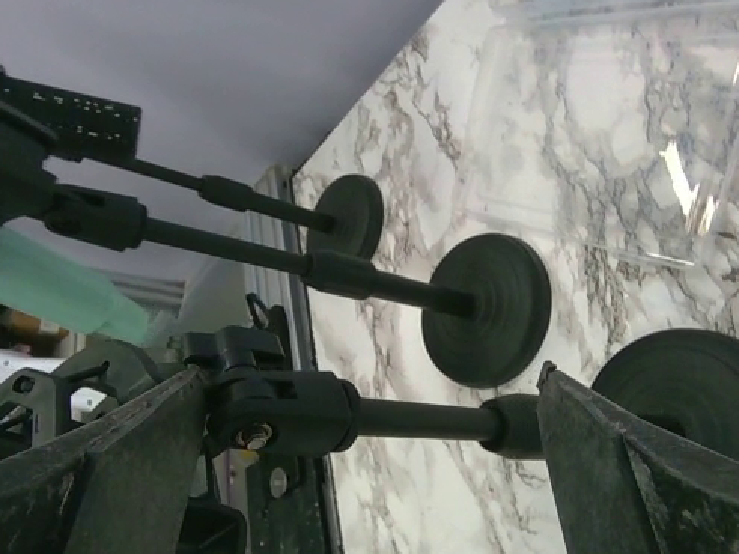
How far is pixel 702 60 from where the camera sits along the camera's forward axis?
32.9cm

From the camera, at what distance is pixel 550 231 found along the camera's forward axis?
0.389 metres

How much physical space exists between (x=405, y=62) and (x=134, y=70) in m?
0.273

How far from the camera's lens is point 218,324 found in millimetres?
786

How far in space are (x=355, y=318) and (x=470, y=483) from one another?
19.9 centimetres

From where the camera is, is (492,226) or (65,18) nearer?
(492,226)

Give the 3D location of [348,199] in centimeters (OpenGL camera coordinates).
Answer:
(-1.9, 7.3, -56.8)

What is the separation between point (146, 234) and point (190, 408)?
16.0cm

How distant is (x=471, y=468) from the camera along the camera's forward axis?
0.400m

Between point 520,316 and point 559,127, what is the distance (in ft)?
0.442

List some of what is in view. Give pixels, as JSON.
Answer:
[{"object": "clear box", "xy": [620, 73]}]

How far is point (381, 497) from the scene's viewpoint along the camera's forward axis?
466 millimetres

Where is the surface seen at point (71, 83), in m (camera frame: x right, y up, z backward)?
(-0.298, 0.193, -0.611)

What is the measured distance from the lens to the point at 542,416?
14.1cm

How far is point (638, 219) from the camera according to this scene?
1.113ft

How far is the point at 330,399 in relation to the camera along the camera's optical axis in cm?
15.7

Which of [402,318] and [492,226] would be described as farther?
[402,318]

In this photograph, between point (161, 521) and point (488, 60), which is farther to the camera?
point (488, 60)
